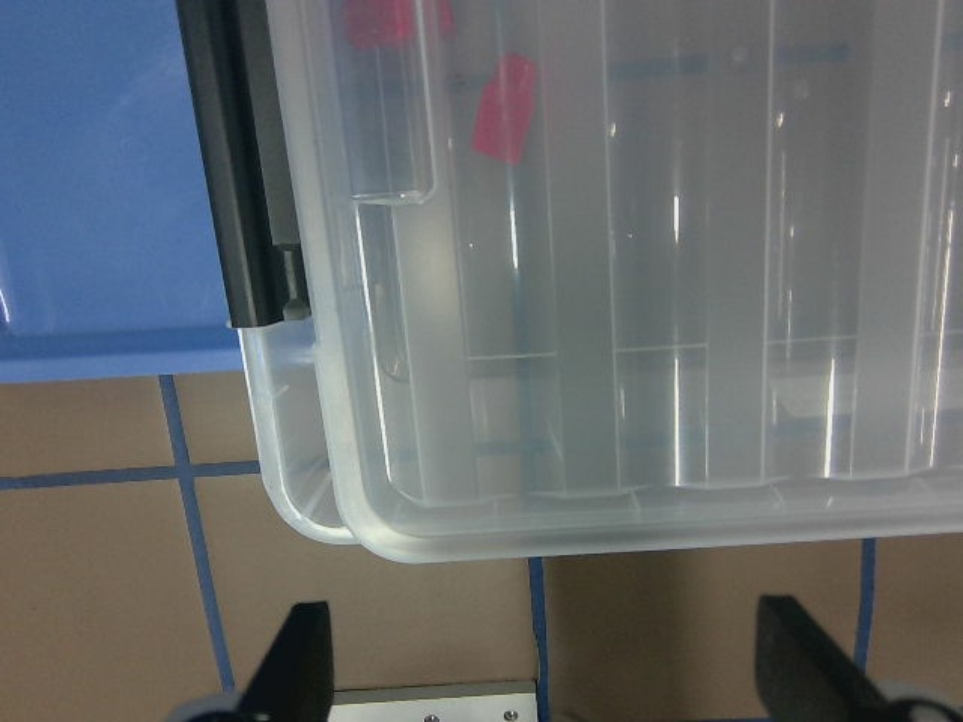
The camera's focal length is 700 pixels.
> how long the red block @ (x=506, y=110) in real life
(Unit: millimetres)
It's about 40 millimetres long.
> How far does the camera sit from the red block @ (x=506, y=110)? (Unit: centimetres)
Around 27.3 centimetres.
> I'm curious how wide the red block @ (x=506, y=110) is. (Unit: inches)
I'd say 0.8 inches.
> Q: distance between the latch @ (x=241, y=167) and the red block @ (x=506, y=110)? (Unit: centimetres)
I'd say 10.3 centimetres.
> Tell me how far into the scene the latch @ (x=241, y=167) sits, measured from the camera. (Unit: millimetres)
The camera is 261 millimetres from the latch @ (x=241, y=167).
